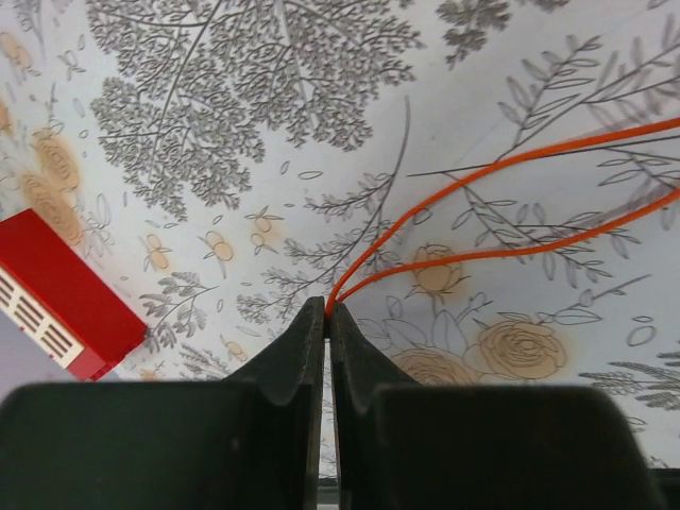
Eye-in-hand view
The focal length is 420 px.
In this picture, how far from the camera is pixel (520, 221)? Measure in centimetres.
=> 11 cm
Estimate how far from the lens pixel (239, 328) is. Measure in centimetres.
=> 21 cm
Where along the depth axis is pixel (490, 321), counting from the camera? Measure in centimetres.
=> 14 cm
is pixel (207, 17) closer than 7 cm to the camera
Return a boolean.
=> false
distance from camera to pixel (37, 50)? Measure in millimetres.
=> 164 mm
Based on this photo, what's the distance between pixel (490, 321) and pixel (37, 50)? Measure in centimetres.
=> 20 cm
